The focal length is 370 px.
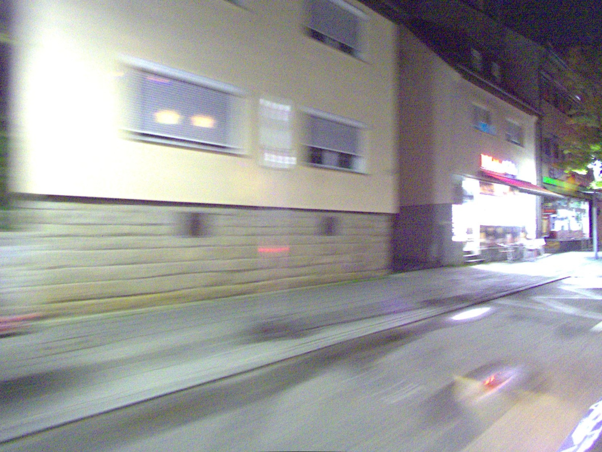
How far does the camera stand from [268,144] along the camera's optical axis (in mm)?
8000

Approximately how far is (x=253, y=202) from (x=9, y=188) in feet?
13.1

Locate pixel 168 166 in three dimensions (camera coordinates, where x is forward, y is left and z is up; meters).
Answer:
(6.64, 2.35, 1.01)

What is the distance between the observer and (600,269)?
40.1 ft

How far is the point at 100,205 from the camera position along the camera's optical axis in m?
6.00

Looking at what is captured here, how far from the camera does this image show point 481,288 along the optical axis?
27.6ft

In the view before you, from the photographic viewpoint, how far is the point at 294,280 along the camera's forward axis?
333 inches

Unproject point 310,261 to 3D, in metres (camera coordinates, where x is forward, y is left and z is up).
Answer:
(8.77, -0.23, -0.81)

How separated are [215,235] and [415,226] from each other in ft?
31.0

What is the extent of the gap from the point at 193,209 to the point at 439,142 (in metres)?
10.1

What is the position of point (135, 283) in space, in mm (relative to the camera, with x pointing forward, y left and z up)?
(6314, 2783, -930)

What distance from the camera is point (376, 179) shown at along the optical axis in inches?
407

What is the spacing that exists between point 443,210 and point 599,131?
560 cm

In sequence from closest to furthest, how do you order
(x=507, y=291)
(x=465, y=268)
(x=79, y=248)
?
(x=79, y=248) < (x=507, y=291) < (x=465, y=268)

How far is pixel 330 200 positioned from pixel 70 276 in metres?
5.64

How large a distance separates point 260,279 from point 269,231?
0.99m

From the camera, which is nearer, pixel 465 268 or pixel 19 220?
pixel 19 220

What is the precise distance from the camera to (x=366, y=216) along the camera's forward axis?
10089 mm

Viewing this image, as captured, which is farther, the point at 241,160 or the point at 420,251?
the point at 420,251

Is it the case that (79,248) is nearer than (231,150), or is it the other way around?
(79,248)

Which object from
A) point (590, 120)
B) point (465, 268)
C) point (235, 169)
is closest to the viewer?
point (235, 169)

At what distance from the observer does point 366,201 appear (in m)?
10.0

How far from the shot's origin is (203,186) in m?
7.05
